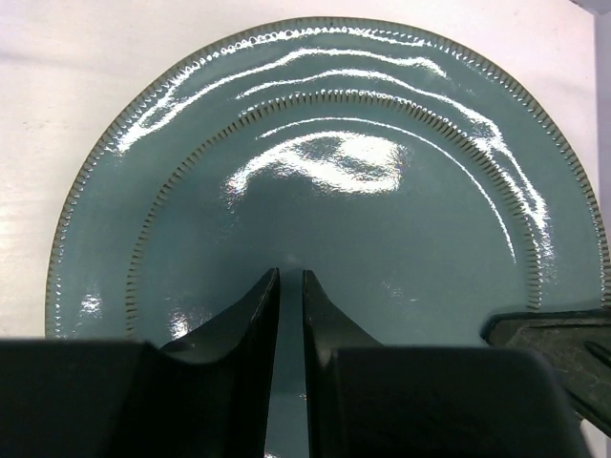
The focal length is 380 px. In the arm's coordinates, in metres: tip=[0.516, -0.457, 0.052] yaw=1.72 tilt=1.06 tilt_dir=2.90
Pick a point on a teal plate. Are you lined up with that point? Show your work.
Teal plate: at (334, 219)
Going straight down, the gripper lands at: (289, 275)
Gap right in the picture: about 0.010 m
Gap up in the picture: about 0.022 m
Picture right, in the arm's axes = (cos(yaw), sin(yaw)) = (cos(1.72), sin(1.72)) = (-0.149, 0.989)
Picture up, in the arm's axes = (-sin(yaw), cos(yaw)) = (-0.989, -0.149)
Move = gap right * picture right + gap up * picture up = 0.010 * (-0.149, 0.989) + 0.022 * (-0.989, -0.149) = (-0.023, 0.007) m
New position = tip + move = (0.516, -0.457) + (-0.023, 0.007) = (0.493, -0.450) m
Distance to move = sqrt((-0.023)^2 + 0.007^2) = 0.024 m
Lined up (within 0.02 m)? 0.024 >= 0.02, so no
